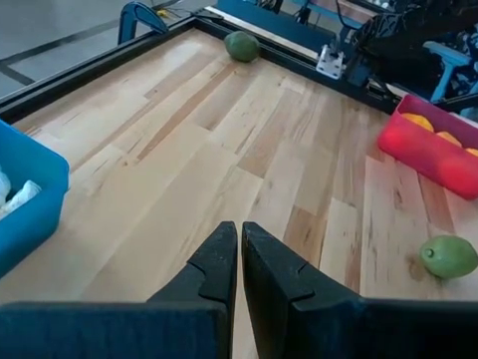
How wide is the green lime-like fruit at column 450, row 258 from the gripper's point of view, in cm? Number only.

5.2

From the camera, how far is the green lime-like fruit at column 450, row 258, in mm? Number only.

342

